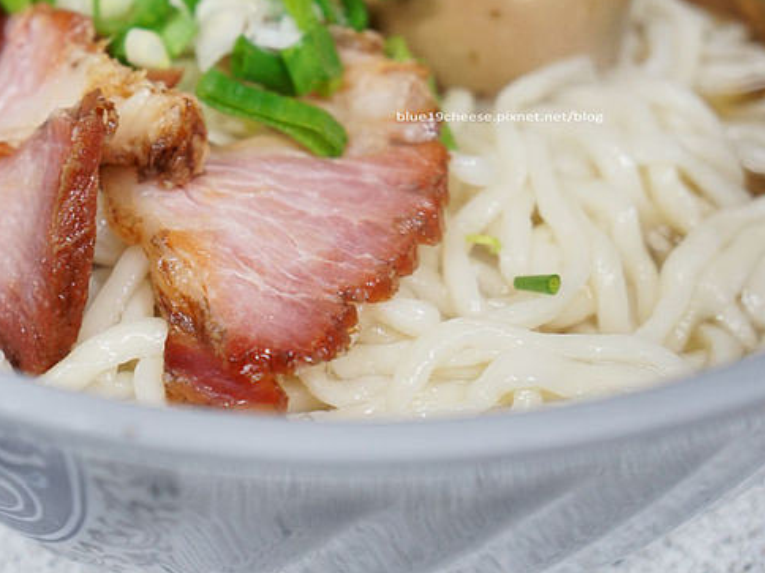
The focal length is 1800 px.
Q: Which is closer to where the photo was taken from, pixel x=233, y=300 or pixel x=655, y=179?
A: pixel x=233, y=300
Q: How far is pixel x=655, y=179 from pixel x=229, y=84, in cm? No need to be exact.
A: 7 cm
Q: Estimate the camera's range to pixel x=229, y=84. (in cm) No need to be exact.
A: 25 cm
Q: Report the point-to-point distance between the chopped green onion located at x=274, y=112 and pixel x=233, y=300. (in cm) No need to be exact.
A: 3 cm
